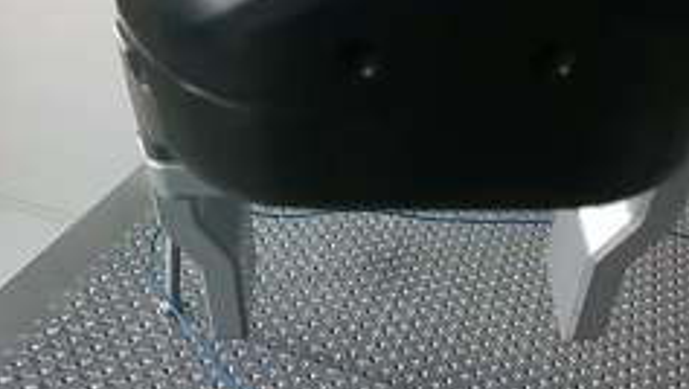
- Depth of the point at [4, 24] from the viewer (centimeters)? Number only.
= 177.8
- Do you think the point at [521, 384] or the point at [466, 242] is closer to the camera?
= point at [521, 384]
- Which is nearer to us in this shot, the point at [77, 10] or the point at [158, 370]?
= point at [158, 370]
- Camera-to-point at [257, 236] range (centimeters)? Number only.
= 82.0
- Distance, the point at [158, 370] to the point at [77, 10] (centimeters)? Number only.
= 122.0
- Depth to the point at [204, 312], please. Answer in centimeters. Number only.
= 71.3
